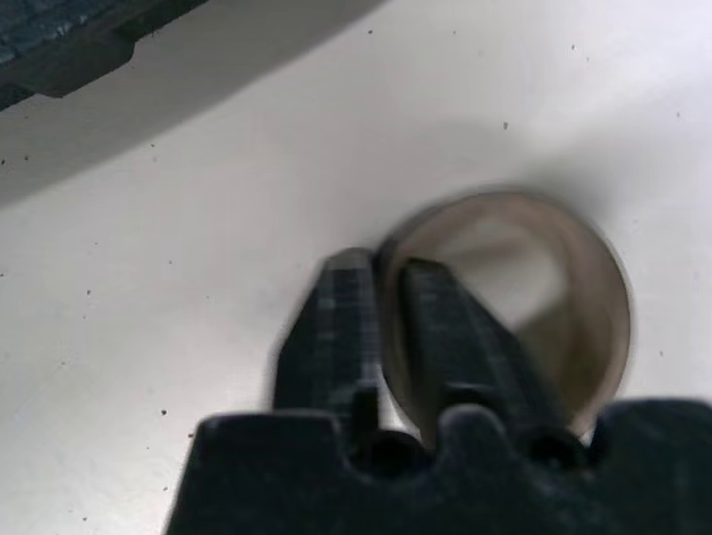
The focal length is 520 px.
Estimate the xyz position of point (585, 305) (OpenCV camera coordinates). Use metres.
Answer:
(0.053, 0.009, 0.122)

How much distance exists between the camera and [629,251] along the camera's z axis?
0.114 meters

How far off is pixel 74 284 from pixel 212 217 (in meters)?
0.032

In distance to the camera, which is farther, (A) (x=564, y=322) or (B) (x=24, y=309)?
(A) (x=564, y=322)

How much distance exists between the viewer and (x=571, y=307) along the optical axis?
12.3 cm

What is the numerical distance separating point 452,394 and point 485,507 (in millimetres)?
21

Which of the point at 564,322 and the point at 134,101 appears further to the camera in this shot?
the point at 564,322

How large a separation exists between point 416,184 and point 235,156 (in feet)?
0.121

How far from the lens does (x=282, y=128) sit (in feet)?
0.340

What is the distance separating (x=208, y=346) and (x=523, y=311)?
0.234 feet

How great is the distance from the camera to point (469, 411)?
0.064m

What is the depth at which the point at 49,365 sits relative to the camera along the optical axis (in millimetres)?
103

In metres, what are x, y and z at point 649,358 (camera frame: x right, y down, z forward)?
(0.064, 0.020, 0.115)

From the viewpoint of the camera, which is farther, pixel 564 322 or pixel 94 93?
pixel 564 322

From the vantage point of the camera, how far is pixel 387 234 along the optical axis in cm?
10.7

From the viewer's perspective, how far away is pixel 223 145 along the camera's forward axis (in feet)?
0.337

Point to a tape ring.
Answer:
(589,300)

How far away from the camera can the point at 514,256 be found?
12.2 cm
